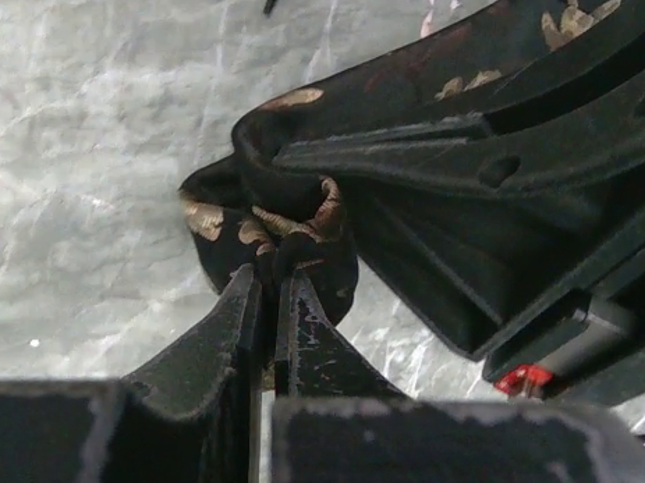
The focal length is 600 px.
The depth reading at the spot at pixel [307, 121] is 177 millimeters.
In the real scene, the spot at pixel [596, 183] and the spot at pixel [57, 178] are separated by 143 millimeters, point to point.
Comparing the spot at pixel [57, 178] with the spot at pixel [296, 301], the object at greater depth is the spot at pixel [57, 178].
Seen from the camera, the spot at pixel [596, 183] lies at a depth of 113 millimeters.
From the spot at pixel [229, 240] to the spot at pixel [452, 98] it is 71 millimeters.
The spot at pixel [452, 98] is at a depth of 154 millimeters.
